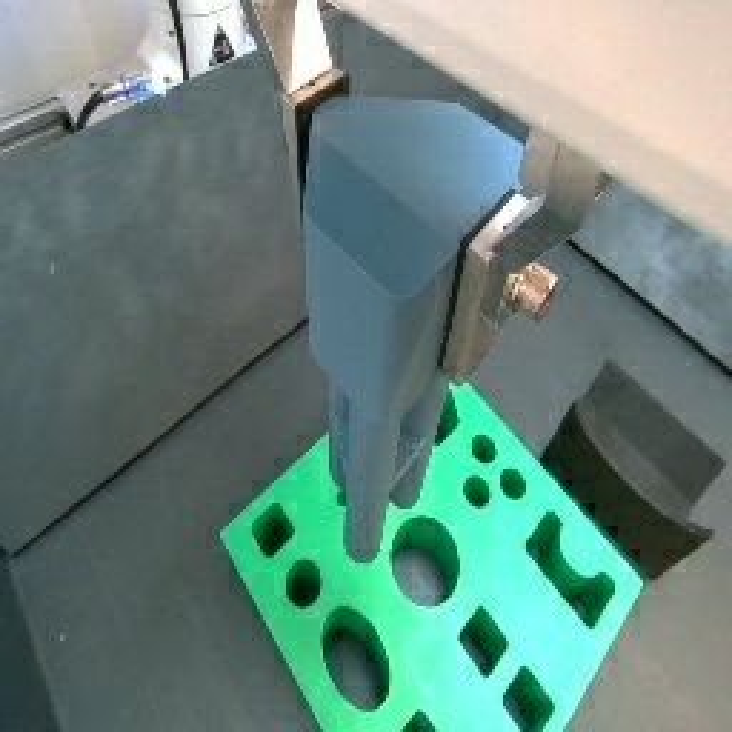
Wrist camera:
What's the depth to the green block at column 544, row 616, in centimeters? 31.6cm
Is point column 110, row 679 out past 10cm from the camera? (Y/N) Y
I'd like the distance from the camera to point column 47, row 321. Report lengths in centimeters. 31.9cm
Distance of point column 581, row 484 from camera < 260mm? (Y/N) N
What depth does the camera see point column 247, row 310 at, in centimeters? 44.6cm
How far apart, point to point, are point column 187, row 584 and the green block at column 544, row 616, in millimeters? 275mm
